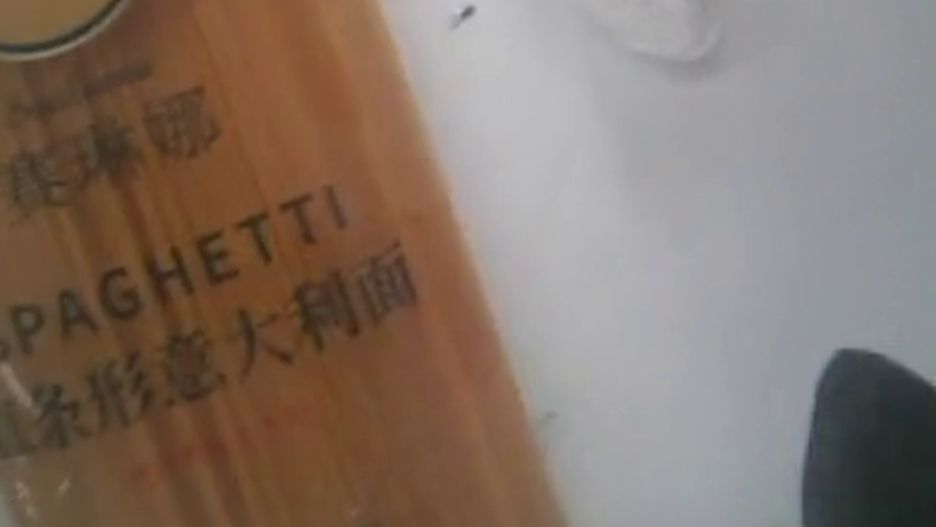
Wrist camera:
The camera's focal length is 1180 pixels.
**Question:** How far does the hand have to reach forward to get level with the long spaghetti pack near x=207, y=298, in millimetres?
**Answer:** Roughly 54 mm.

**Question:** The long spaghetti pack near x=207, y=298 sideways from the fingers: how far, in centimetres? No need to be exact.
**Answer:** Left: 2 cm.

